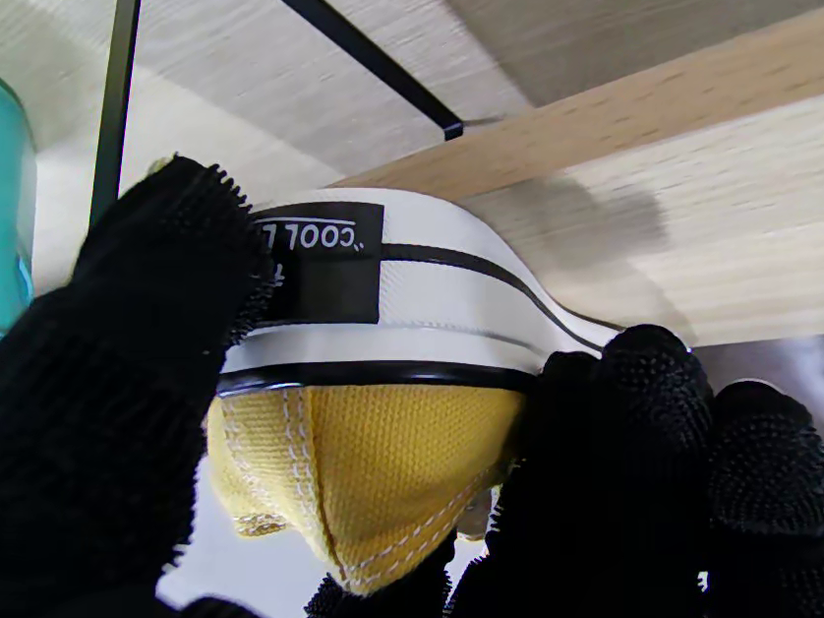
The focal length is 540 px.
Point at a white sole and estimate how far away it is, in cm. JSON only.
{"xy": [469, 328], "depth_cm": 10.0}
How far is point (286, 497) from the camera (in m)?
0.09
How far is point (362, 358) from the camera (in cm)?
9.1
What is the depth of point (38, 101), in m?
0.33
